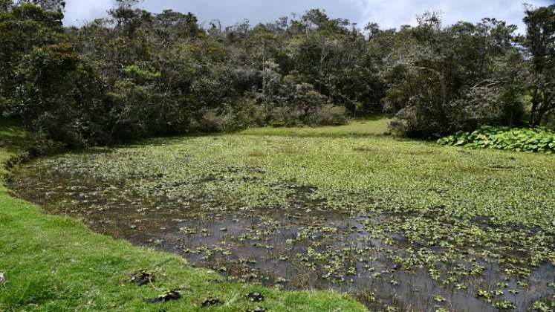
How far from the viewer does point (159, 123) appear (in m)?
26.0

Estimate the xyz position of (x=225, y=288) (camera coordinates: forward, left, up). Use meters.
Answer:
(5.68, 0.72, -1.84)

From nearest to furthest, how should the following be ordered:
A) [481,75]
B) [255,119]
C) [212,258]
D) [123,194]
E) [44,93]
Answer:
[212,258] < [123,194] < [44,93] < [481,75] < [255,119]

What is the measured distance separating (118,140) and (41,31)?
20.9 ft

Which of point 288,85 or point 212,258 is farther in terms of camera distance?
point 288,85

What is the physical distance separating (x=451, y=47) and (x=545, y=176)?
1135cm

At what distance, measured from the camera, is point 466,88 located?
22.2 meters

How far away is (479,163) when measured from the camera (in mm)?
15695

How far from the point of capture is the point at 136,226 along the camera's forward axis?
29.3 ft

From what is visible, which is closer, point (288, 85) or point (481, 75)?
point (481, 75)

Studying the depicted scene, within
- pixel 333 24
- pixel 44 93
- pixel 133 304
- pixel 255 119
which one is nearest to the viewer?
pixel 133 304

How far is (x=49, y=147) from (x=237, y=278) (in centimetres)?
1531

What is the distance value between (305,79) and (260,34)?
7556 mm

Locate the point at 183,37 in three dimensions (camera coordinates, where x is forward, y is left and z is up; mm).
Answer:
(39031, 8987, 11287)

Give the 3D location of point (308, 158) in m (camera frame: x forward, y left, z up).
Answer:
(16.95, -1.29, -0.11)

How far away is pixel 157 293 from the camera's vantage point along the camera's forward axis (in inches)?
213

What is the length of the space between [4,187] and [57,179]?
7.45 ft

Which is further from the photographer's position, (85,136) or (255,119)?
(255,119)

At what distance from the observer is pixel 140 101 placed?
921 inches

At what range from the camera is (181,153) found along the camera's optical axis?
730 inches

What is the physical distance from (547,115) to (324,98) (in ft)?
53.3

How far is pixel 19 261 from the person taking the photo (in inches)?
240

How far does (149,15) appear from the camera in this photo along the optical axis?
3781 cm
